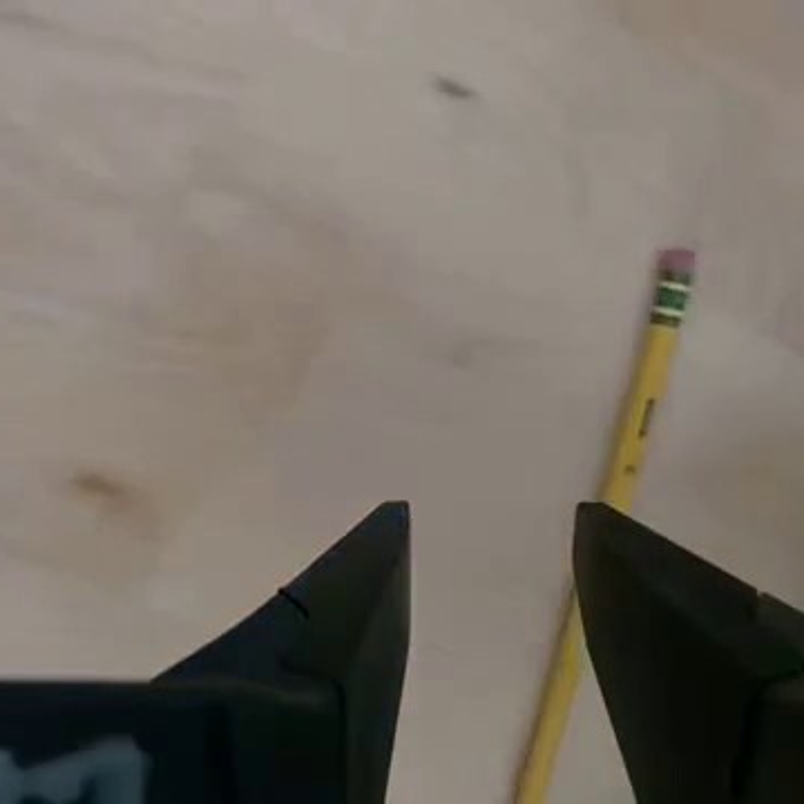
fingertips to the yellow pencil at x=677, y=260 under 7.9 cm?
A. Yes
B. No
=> B
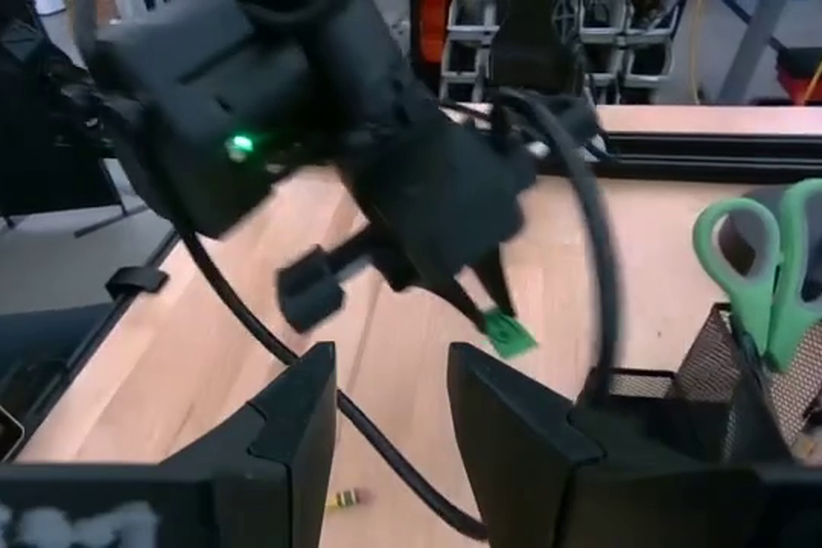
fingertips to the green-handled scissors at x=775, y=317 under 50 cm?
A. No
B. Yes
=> B
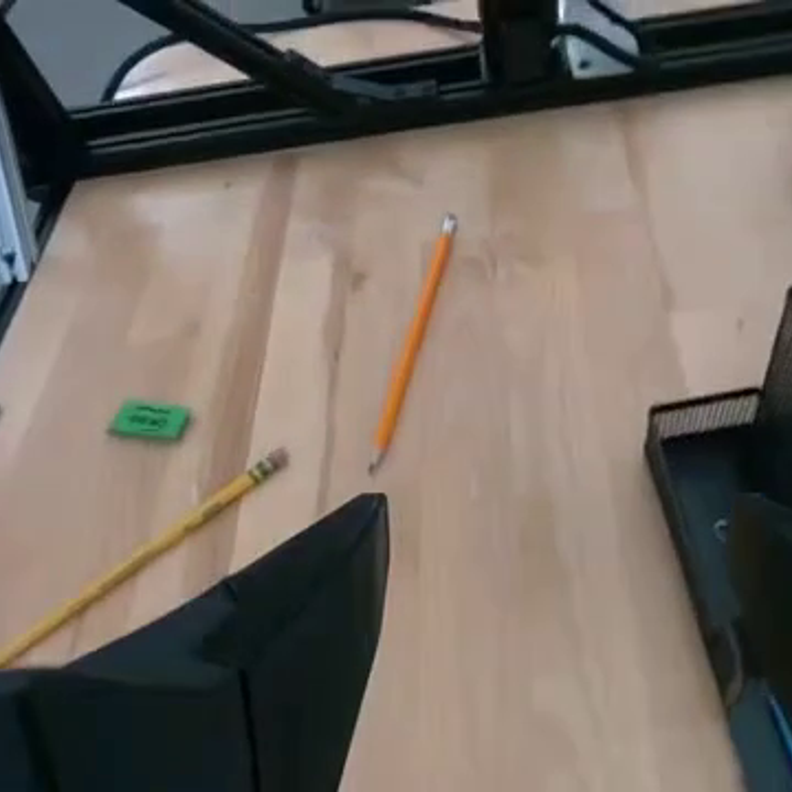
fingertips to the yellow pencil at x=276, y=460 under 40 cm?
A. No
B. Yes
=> B
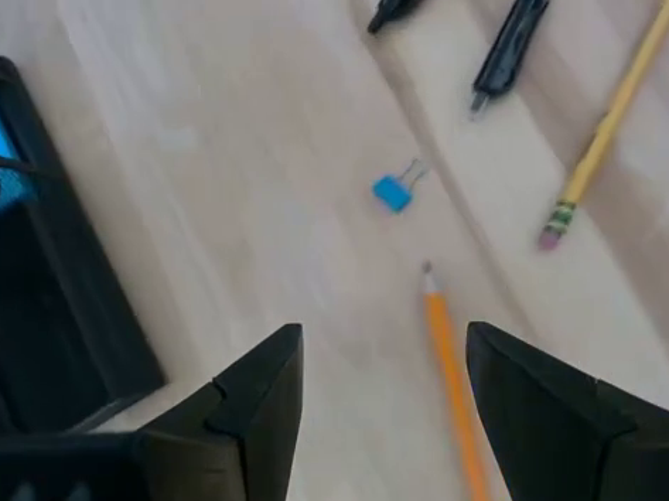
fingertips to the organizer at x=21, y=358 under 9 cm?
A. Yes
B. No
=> B
